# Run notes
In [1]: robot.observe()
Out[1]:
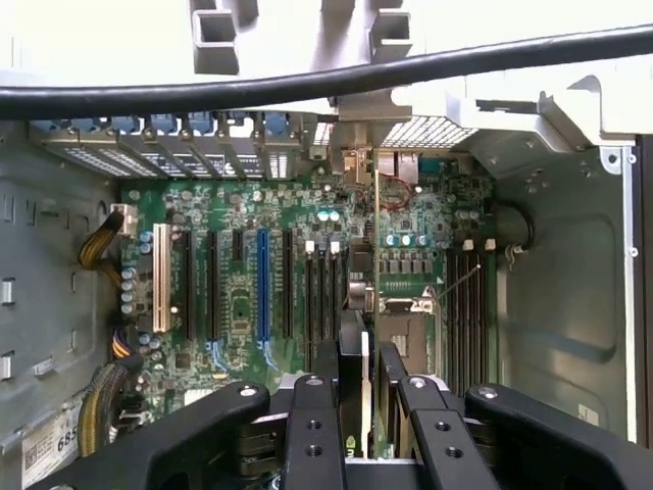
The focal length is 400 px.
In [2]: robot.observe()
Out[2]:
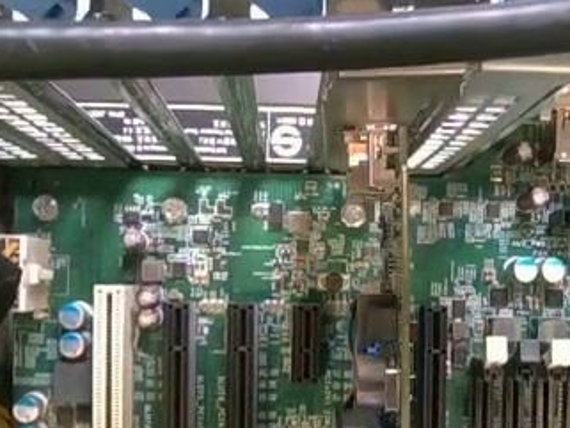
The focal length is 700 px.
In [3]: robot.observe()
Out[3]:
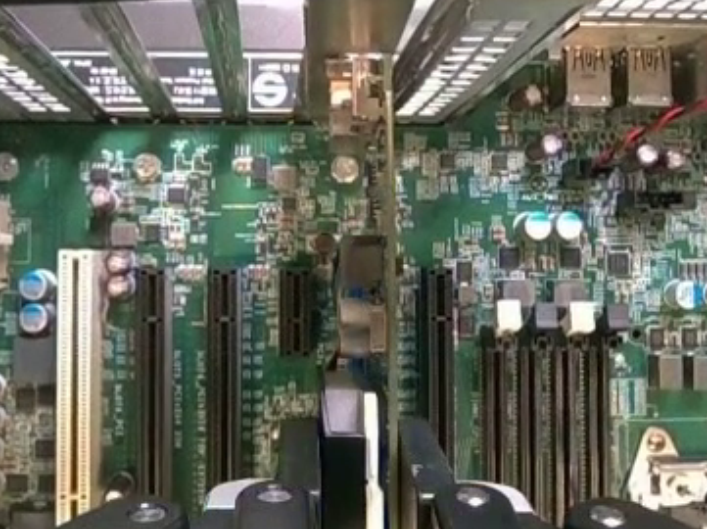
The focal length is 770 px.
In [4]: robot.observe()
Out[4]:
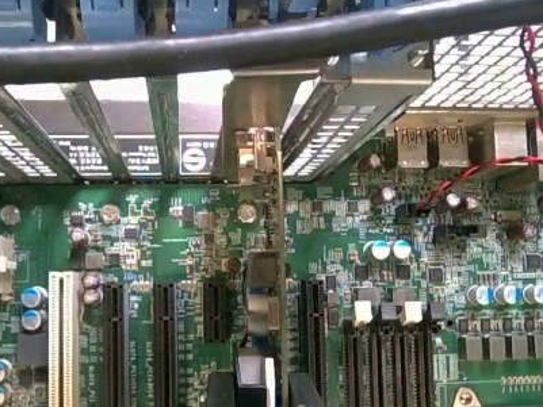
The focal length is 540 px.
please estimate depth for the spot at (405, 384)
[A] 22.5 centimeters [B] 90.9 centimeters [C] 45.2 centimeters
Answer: [A]
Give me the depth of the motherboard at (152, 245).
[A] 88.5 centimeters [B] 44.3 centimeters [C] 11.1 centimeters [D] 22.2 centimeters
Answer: [D]
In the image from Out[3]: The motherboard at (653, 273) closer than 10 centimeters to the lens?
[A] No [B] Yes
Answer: [A]
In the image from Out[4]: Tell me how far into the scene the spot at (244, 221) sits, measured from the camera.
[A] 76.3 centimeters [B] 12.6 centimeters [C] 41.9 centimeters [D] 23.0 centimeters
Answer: [D]
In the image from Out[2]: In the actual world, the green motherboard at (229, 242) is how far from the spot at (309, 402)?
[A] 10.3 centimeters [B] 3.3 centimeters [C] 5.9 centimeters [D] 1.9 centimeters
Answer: [C]
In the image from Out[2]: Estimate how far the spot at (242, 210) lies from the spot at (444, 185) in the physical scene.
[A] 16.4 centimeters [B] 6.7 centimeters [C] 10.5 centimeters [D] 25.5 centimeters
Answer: [B]
